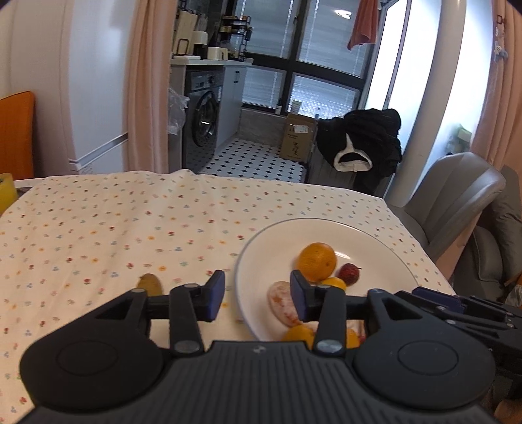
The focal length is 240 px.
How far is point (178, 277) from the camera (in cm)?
23.7
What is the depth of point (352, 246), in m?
0.284
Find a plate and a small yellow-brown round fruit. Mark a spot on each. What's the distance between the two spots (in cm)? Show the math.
Plate: at (267, 259), depth ≈ 25.0 cm
Small yellow-brown round fruit: at (318, 259), depth ≈ 23.7 cm
Gap across the image ≈ 5.1 cm
Depth gap = 25.0 - 23.7 = 1.3 cm
Distance = √(gap across the image² + depth gap²) = √(5.1² + 1.3²) = 5.3 cm
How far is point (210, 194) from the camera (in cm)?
36.5
